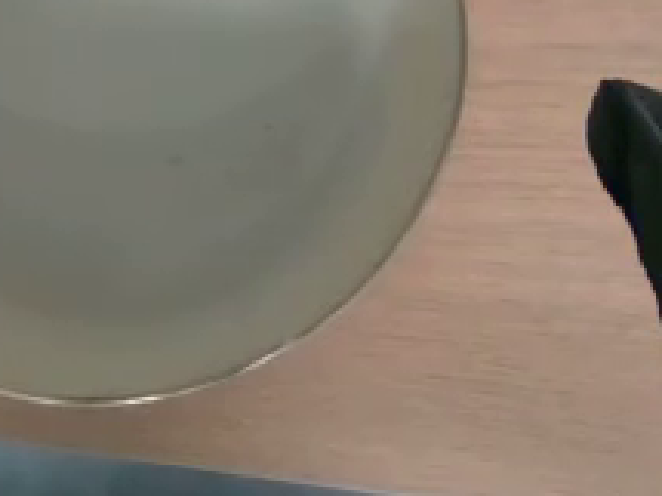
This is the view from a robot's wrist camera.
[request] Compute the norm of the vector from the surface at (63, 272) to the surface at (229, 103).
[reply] 5.7 cm
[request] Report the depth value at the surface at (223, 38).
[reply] 23.9 cm
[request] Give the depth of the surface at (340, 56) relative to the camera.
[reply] 23.4 cm
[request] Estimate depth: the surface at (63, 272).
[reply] 23.1 cm
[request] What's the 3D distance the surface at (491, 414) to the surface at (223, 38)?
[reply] 10.4 cm
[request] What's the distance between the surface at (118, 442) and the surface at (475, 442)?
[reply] 7.7 cm
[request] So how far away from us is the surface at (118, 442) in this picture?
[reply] 22.3 cm
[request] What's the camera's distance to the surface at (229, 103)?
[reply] 24.1 cm
